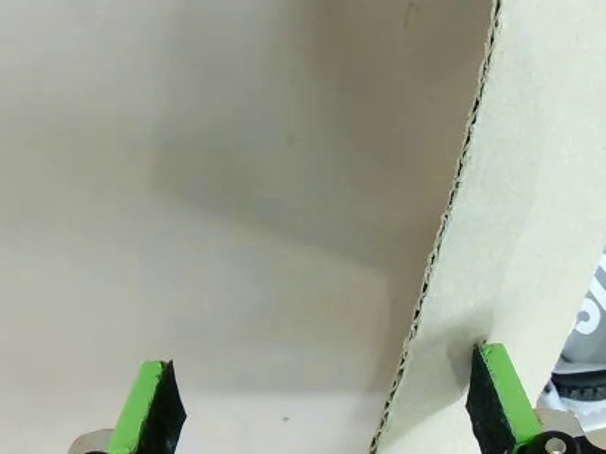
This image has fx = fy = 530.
Query: Distance, point <65, 203> to point <473, 395>? (in millimetres) A rough figure will do. Leave out the unit.
Result: 196
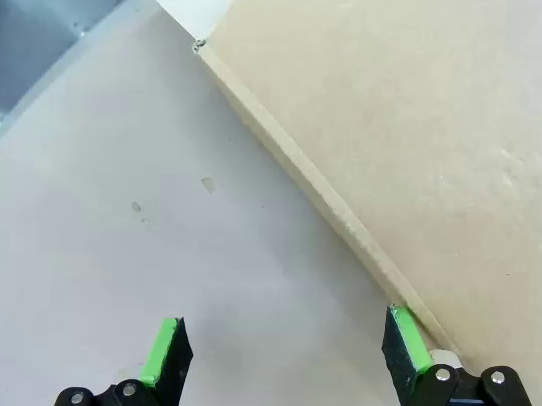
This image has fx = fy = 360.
Query: Distance, point <91, 211> to point <56, 68>? (in millimetres) A rough figure will do. Leave out the unit.
Result: 1642
